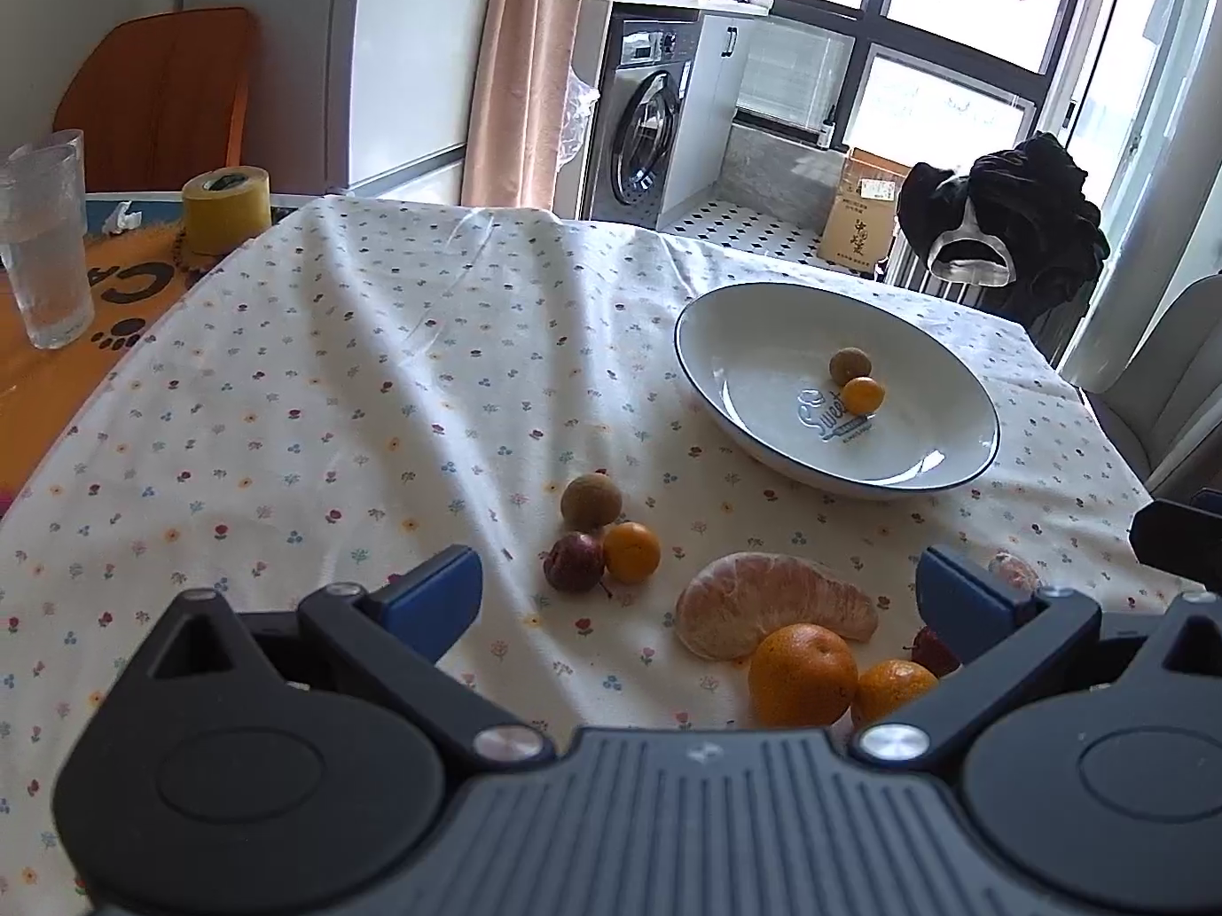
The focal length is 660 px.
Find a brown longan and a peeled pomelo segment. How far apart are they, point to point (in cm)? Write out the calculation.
Brown longan: pixel (591, 499), depth ≈ 28.8 cm
Peeled pomelo segment: pixel (771, 603), depth ≈ 26.9 cm
Difference across the image ≈ 8.9 cm
Depth difference = 28.8 - 26.9 = 1.9 cm
Distance = √(difference across the image² + depth difference²) = √(8.9² + 1.9²) = 9.1 cm
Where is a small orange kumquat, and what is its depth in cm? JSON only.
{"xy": [863, 396], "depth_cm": 40.7}
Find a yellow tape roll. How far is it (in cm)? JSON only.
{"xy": [226, 209], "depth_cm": 40.8}
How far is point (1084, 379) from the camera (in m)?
1.305
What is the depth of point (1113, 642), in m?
0.077
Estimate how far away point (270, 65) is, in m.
0.819
